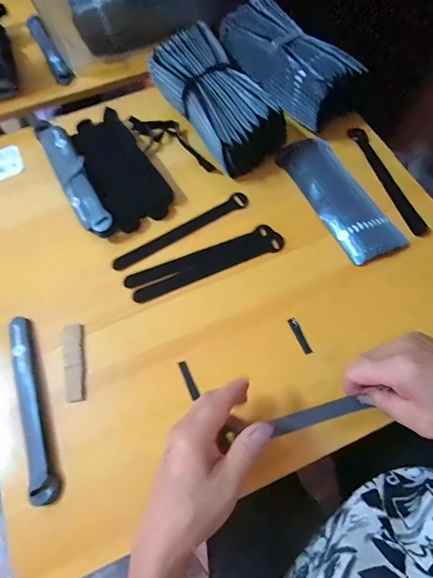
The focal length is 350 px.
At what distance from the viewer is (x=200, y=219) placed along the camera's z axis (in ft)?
1.563

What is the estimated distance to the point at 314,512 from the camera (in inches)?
18.93

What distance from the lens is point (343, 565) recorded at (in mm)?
236

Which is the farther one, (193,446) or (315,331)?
(315,331)

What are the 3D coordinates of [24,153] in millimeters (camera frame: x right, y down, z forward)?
(-298, -211, 542)

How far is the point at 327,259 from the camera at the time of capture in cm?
44.2

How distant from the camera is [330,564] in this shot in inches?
9.76

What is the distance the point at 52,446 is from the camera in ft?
1.164

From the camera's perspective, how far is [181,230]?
0.473 metres

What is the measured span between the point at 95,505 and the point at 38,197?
1.399ft

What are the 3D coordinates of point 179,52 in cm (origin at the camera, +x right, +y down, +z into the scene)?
(-5.1, -32.9, 48.6)

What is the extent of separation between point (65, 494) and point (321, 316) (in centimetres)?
33.8

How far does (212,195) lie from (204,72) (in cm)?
16.3

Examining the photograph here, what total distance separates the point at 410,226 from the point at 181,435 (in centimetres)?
38.4

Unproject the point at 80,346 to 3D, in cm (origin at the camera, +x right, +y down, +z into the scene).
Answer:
(-15.5, 6.6, 39.8)

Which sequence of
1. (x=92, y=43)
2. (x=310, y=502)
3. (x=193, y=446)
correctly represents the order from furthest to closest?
(x=92, y=43) > (x=310, y=502) > (x=193, y=446)

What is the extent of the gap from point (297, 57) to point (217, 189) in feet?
0.670

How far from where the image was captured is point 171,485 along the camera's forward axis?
243mm

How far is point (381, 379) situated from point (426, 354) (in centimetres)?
3.7

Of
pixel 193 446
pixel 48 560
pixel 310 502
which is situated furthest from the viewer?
pixel 310 502

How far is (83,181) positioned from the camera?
18.06 inches

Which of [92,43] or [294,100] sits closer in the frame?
[294,100]
